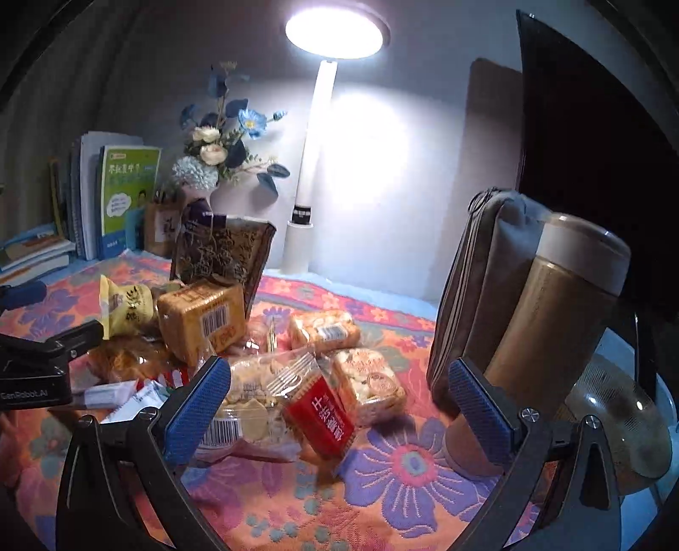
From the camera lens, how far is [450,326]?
0.21 meters

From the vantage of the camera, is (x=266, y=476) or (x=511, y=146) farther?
(x=511, y=146)

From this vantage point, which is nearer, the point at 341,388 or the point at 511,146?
the point at 341,388

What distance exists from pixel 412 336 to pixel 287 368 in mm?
238

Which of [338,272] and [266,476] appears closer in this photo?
[266,476]

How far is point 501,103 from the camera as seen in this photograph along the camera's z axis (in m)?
0.36

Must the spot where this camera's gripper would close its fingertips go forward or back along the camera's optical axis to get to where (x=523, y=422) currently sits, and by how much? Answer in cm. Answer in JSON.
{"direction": "back", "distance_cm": 7.2}

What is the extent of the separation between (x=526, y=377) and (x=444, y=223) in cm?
40.0

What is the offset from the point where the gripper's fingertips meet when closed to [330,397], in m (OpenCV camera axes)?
(-0.005, 0.042, 0.036)

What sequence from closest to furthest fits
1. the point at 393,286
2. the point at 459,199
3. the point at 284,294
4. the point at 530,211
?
the point at 530,211 < the point at 284,294 < the point at 459,199 < the point at 393,286

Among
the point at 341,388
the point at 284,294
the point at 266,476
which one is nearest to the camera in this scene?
the point at 266,476

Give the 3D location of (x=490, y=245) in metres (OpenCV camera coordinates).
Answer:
(0.116, -0.028, 0.171)

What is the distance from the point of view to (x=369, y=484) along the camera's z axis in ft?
0.47

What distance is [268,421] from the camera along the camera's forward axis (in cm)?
13.7

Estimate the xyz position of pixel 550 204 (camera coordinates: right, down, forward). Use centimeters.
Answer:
(36.2, -13.3, 31.7)

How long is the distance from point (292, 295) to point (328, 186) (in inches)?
9.39

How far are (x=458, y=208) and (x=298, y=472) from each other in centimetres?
49.2

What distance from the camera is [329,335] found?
0.27 metres

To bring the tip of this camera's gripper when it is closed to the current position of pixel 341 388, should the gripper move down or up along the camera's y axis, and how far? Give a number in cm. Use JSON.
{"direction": "down", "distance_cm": 5.7}

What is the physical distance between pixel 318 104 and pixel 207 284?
0.35 m

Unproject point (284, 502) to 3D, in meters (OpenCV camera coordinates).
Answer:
(-0.034, 0.142, 0.120)

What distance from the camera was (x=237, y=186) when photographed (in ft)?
1.68

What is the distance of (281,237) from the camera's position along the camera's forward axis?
53.4 cm

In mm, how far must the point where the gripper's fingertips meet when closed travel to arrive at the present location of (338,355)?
120

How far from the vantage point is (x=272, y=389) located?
0.14 meters

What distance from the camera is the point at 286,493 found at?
0.420 feet

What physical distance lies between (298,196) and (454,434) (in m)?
0.41
